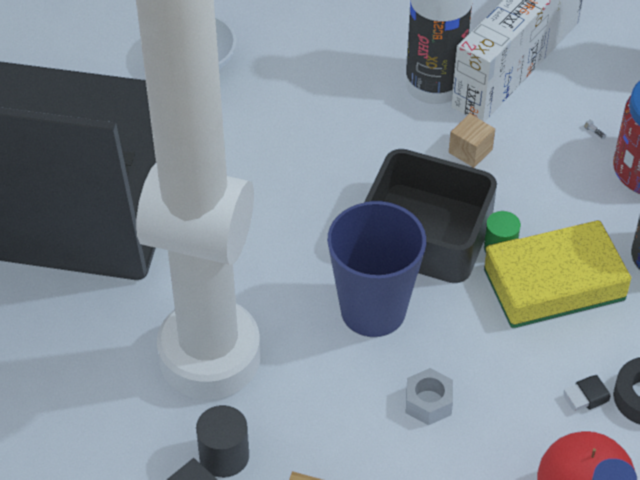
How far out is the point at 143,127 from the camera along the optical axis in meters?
1.49

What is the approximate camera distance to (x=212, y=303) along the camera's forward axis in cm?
123.5

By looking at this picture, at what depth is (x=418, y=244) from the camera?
1.31m

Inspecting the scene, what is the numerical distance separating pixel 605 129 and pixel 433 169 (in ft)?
0.64

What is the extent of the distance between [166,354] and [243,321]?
0.236 feet

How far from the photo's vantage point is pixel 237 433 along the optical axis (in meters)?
1.24

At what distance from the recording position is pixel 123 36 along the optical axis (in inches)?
62.57

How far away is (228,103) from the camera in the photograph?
1.53 metres

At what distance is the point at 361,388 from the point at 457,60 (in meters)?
0.35

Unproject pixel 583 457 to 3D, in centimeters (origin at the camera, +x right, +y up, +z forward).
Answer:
(20.3, -16.7, 119.4)

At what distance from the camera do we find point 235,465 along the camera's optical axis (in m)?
1.25

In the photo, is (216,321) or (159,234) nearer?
(159,234)

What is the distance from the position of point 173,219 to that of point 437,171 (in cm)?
35.1

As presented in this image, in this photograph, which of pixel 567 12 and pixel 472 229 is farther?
pixel 567 12

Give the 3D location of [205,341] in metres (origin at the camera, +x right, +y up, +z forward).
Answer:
(-0.094, -0.083, 1.273)

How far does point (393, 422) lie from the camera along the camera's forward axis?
1297 millimetres

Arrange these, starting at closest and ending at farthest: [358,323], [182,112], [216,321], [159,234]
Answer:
[182,112]
[159,234]
[216,321]
[358,323]
